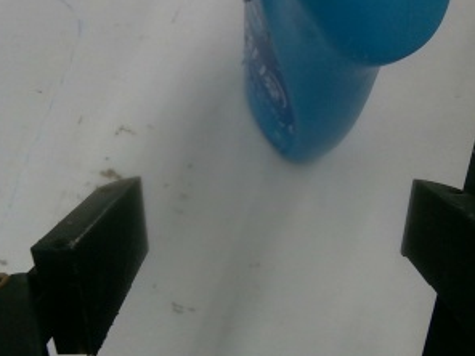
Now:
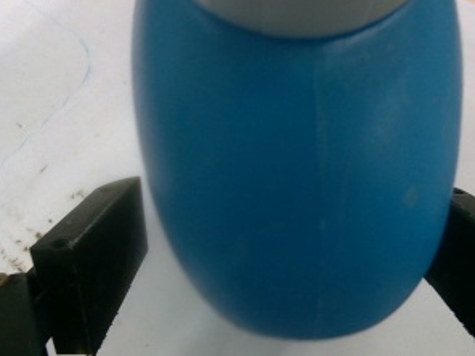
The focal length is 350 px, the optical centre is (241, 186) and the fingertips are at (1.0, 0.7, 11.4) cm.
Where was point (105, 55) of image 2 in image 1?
[88, 6]
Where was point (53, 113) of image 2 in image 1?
[65, 71]
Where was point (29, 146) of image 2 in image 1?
[58, 106]
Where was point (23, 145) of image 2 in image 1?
[51, 106]
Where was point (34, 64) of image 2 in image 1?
[25, 34]
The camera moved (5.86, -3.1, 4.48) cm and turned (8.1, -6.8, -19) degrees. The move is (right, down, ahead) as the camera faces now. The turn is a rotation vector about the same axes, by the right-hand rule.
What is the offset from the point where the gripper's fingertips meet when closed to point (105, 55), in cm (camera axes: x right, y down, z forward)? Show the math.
In image 1: (88, 6)
Lens distortion: small
Corrected for the turn = (88, 6) rotated by (-8.1, 6.8, 19) degrees = (194, 40)
Parallax in x = 194 - 105 = 89 px
Pixels from centre = 194 - 241 = -47 px
Depth = (focal length * move right - pixels from centre * move ahead) / parallax = (350 * 5.86 - (-47) * 4.48) / 89 = (2051 - (-210.56)) / 89 = 2261.56 / 89 = 25.4 cm
Right of the camera ≈ -10.0 cm
Down from the camera ≈ -9.6 cm
Offset = (right, down, depth) - fingertips = (-10.0, -9.6, 25.4) - (1.0, 0.7, 11.4) = (-11.0, -10.3, 14.0) cm
Is that point where the fingertips would close? no
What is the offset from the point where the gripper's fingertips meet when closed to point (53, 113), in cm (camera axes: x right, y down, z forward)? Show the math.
In image 1: (65, 71)
Lens distortion: small
Corrected for the turn = (65, 71) rotated by (-8.1, 6.8, 19) degrees = (154, 87)
Parallax in x = 154 - 53 = 101 px
Pixels from centre = 154 - 241 = -87 px
Depth = (focal length * move right - pixels from centre * move ahead) / parallax = (350 * 5.86 - (-87) * 4.48) / 101 = (2051 - (-389.76)) / 101 = 2440.76 / 101 = 24.2 cm
Right of the camera = (x - centre x) * depth / focal length = (53 - 241) * 24.2 / 350 = -13.0 cm
Down from the camera = (y - centre y) * depth / focal length = (113 - 186) * 24.2 / 350 = -5.0 cm
Offset = (right, down, depth) - fingertips = (-13.0, -5.0, 24.2) - (1.0, 0.7, 11.4) = (-14.0, -5.7, 12.8) cm
Is that point where the fingertips would close? no
